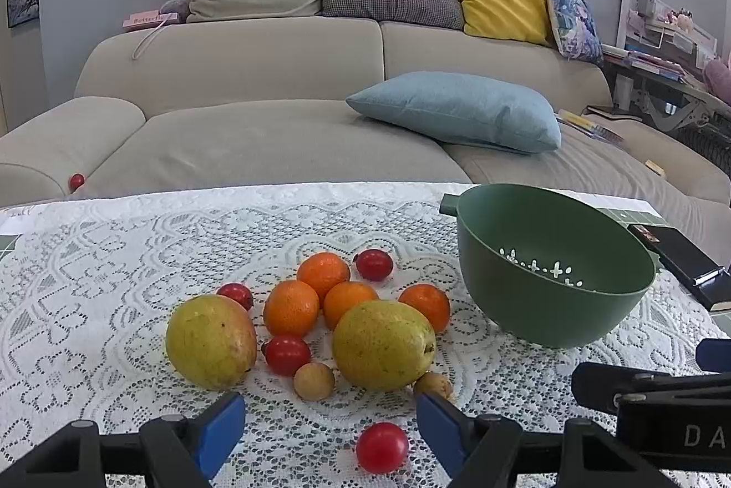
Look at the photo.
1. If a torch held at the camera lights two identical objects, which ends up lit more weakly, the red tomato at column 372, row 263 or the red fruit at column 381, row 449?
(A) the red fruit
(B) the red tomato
B
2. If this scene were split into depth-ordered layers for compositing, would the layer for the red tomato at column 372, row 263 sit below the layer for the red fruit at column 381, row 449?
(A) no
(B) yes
B
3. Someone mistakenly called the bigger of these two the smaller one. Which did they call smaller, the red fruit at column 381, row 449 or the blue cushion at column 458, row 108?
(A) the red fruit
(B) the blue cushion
B
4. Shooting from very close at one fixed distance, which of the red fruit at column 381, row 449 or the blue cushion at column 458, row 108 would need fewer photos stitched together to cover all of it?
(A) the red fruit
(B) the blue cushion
A
